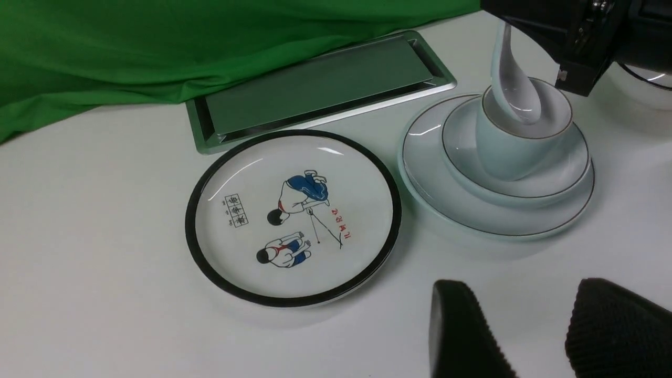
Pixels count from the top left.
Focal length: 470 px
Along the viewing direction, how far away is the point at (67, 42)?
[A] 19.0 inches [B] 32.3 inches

A

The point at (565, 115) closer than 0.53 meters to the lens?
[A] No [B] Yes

B

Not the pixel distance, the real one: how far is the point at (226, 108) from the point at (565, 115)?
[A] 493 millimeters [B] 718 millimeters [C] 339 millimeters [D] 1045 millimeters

C

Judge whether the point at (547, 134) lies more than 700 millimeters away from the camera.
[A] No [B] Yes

A

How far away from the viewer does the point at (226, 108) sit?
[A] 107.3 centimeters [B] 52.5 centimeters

B

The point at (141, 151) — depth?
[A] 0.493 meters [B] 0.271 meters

A

